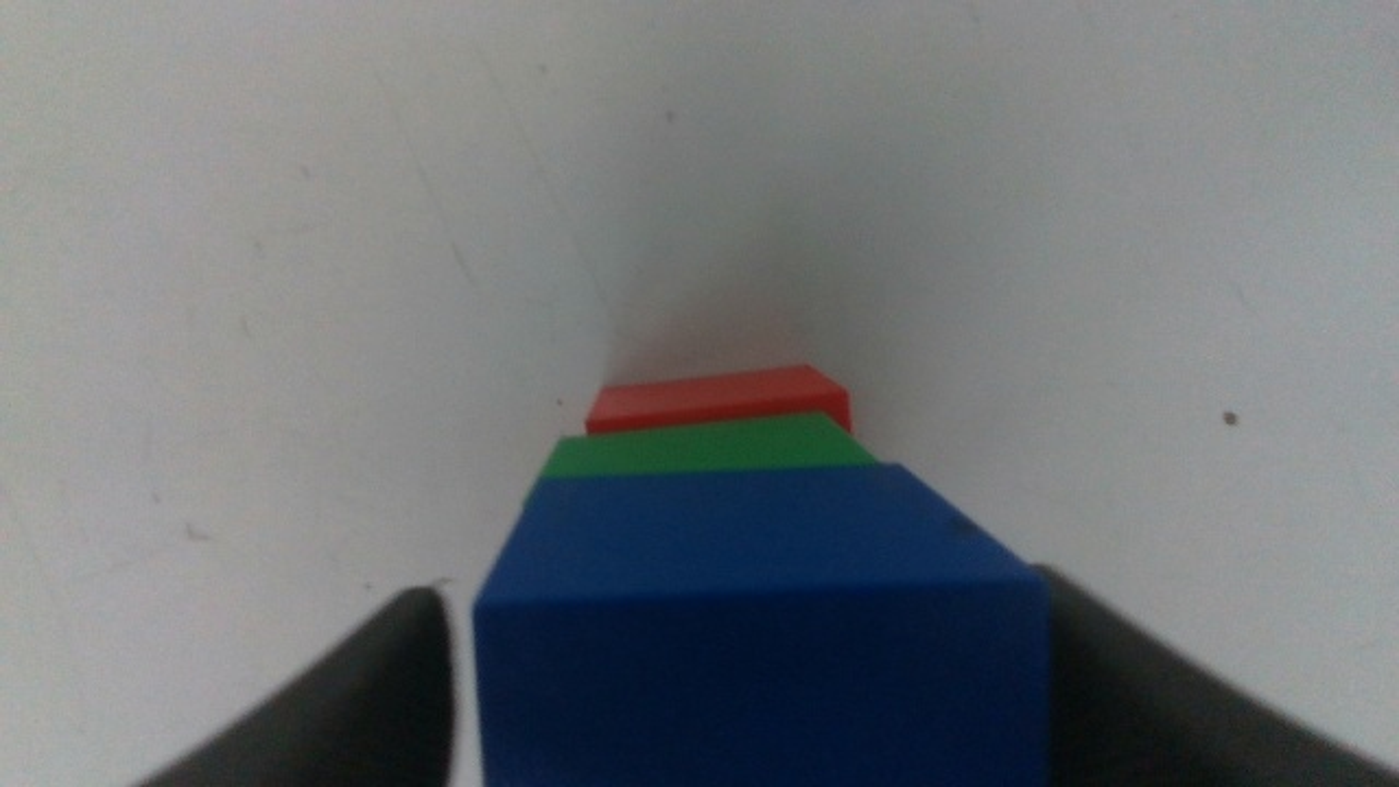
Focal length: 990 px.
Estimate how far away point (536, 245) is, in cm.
22.8
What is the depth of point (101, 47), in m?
0.217
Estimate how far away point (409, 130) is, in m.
0.223
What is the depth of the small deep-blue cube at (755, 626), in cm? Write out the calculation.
Physical size ≈ 5.9 cm
Opposite edges: (475, 626), (1048, 626)
Apparent size = 1048 − 475 = 573 px
Depth = focal length × physical size / apparent size = 990 × 5.9 / 573 = 10.2 cm
